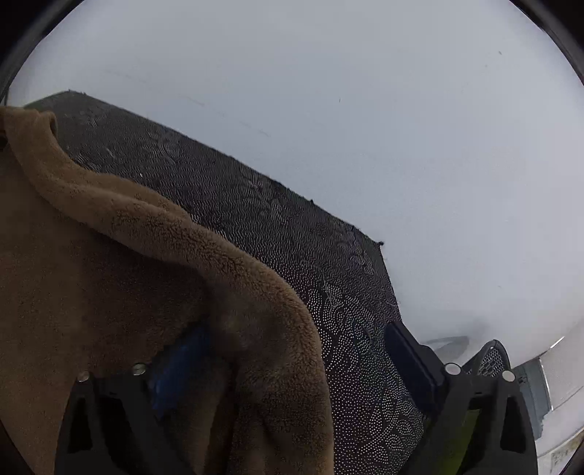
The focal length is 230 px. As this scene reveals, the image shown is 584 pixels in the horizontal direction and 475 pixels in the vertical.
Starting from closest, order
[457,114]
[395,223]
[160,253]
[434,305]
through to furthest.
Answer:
[160,253] < [457,114] < [395,223] < [434,305]

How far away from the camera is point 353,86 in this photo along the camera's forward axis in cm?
25.8

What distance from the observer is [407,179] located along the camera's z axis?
0.345m

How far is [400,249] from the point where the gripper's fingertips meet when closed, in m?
0.394

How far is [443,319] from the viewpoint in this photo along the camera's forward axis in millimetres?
607

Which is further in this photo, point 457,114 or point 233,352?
point 457,114

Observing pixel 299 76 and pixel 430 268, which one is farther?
pixel 430 268

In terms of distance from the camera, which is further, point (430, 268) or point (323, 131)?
point (430, 268)

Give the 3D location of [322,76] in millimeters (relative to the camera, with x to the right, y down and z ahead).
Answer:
(41, -263, 254)

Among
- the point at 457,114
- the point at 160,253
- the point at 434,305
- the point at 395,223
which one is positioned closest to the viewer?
the point at 160,253

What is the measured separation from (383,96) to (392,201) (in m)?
0.192

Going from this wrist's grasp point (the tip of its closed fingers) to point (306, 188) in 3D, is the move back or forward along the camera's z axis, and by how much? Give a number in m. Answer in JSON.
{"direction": "forward", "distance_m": 0.255}

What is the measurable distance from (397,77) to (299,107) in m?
0.166

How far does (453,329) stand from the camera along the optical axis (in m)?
0.644

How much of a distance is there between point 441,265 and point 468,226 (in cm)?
12.1

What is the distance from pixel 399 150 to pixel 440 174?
0.095m

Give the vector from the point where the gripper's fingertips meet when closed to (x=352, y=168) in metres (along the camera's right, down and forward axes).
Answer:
(0.096, -0.182, 0.221)

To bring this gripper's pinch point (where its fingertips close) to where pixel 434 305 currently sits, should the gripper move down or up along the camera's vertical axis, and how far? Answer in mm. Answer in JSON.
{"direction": "down", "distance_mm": 115}

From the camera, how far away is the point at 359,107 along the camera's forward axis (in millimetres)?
280

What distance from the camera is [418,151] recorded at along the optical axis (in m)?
0.308

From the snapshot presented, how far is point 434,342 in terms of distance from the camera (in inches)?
27.21

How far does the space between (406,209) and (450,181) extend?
108 millimetres

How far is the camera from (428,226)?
39.8cm

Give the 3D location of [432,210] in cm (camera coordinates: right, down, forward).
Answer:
(26.9, -8.6, 37.3)

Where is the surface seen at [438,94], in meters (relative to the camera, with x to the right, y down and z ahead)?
(0.231, -0.256, 0.234)

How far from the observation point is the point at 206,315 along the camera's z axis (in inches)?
3.94

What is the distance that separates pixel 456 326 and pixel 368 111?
759mm
